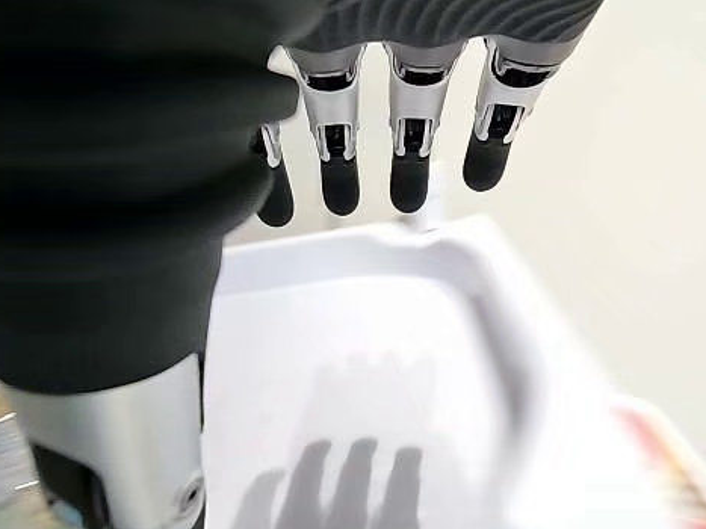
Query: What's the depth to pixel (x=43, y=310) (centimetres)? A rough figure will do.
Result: 5 cm, roughly.
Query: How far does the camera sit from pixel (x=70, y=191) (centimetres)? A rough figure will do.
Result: Its depth is about 4 cm.
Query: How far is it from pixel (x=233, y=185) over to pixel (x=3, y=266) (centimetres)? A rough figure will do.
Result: That's roughly 2 cm.
